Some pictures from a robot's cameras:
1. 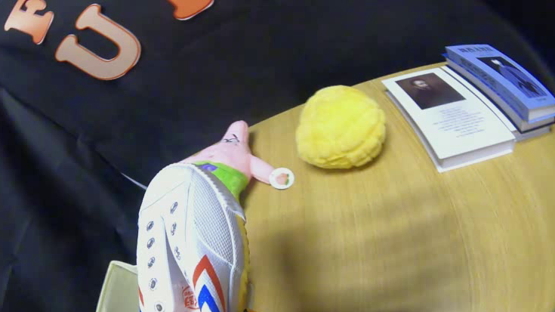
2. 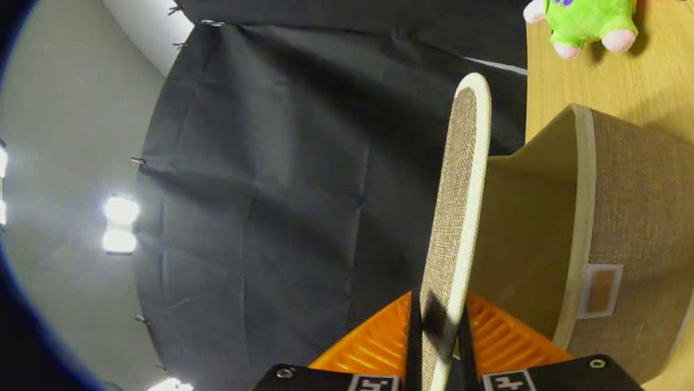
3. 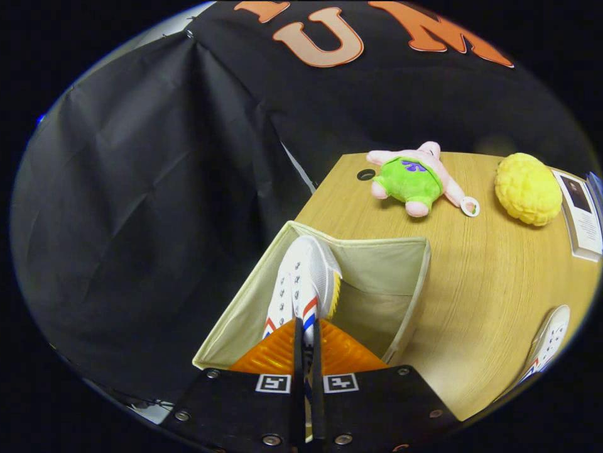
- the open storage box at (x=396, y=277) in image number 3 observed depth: 25.6cm.
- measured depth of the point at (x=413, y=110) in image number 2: 99.0cm.
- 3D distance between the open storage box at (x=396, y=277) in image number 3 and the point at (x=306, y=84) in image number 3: 91.0cm.
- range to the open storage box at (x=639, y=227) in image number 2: 12.9cm.
